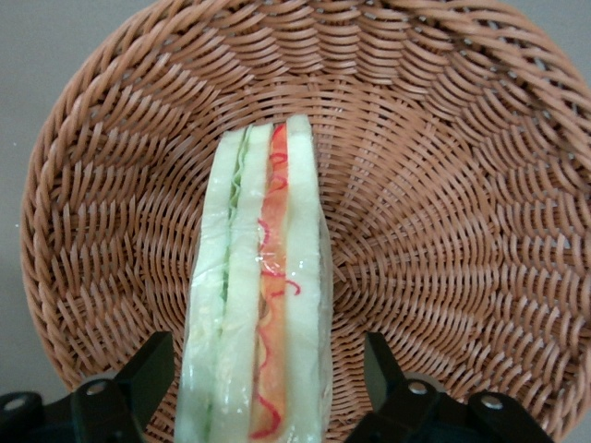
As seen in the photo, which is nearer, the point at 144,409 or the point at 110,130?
the point at 144,409

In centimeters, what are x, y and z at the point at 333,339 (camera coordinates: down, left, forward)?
(7.1, -2.2, 22.4)

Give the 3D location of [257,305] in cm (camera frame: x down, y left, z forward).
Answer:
(2.8, 1.5, 12.8)

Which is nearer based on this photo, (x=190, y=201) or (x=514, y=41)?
(x=514, y=41)

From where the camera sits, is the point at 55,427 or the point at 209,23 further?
the point at 209,23

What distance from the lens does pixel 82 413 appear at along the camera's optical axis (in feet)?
0.315

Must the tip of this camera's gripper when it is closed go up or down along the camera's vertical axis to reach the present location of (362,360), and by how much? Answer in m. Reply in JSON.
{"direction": "down", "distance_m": 0.033}

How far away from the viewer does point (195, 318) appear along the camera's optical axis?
13.0cm

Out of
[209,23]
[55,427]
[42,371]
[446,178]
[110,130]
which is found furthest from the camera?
[42,371]

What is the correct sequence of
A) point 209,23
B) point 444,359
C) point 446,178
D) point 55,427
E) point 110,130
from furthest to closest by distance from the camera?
point 444,359, point 446,178, point 110,130, point 209,23, point 55,427

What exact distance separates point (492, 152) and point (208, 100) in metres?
0.150

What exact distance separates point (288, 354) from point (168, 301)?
5.19 inches

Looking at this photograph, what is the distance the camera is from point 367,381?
0.144 m

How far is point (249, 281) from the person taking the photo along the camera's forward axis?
0.132 m

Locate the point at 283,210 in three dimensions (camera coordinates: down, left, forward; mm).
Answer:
(-6, 6, 146)

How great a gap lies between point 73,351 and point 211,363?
0.124 metres

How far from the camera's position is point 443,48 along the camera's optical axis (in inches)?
5.86

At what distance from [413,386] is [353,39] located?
0.144 meters

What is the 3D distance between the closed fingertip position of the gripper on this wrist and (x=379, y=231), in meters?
0.089

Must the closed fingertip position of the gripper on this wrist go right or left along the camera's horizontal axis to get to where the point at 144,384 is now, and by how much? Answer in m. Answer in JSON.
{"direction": "left", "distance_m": 0.040}

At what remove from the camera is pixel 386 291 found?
215 mm

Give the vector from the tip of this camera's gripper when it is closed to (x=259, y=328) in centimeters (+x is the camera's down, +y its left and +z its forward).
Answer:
(-1.7, 0.1, -3.9)

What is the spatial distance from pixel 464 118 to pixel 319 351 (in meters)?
0.135

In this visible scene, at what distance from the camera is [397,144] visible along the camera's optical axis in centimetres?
19.2

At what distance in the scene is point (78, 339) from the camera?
0.653 ft

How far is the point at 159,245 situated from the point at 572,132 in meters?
0.214

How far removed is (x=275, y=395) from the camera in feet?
0.379
